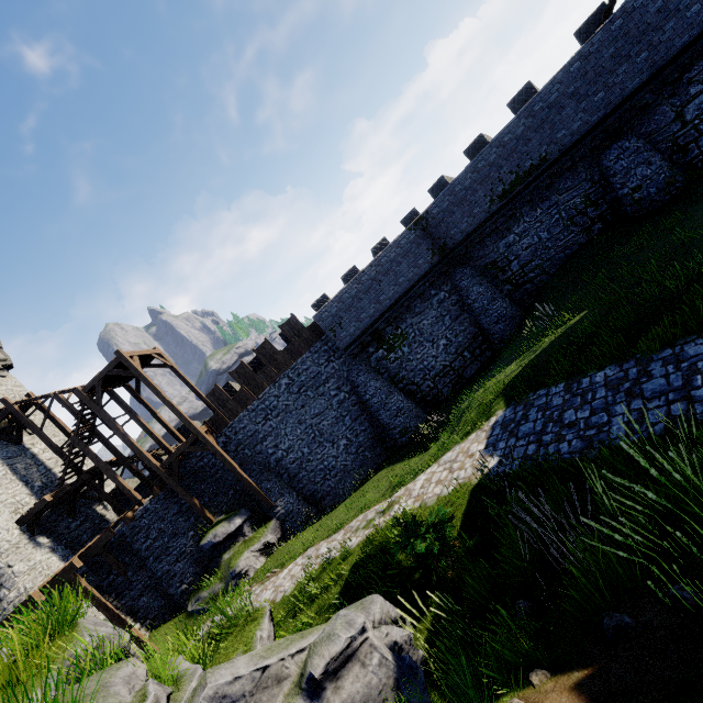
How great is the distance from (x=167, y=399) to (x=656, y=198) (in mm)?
24253

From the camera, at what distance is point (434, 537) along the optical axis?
677 cm

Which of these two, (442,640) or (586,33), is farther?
(586,33)

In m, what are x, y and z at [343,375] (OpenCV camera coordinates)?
(-0.49, 1.39, 20.75)

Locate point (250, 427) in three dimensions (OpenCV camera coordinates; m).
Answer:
(-5.89, 4.48, 20.61)

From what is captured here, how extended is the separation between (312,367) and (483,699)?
17.8m

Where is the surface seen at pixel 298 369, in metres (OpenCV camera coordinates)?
(-3.12, 1.06, 20.59)

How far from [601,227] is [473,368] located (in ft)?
30.6

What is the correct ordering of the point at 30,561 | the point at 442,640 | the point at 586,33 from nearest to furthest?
1. the point at 442,640
2. the point at 586,33
3. the point at 30,561

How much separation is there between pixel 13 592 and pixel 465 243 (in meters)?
28.3

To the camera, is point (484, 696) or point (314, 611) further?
point (314, 611)

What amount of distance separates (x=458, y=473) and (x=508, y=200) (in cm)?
1411

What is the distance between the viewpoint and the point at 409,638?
487cm

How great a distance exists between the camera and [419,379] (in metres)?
21.0

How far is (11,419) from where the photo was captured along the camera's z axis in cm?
2202

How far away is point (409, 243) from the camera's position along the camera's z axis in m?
20.0

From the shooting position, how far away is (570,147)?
15.2 m

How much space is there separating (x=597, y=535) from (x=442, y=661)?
10.3 feet

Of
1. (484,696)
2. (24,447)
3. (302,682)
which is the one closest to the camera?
(484,696)

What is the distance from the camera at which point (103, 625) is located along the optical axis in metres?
6.32

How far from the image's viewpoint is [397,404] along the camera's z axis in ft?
64.4

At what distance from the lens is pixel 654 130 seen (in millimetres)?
14023
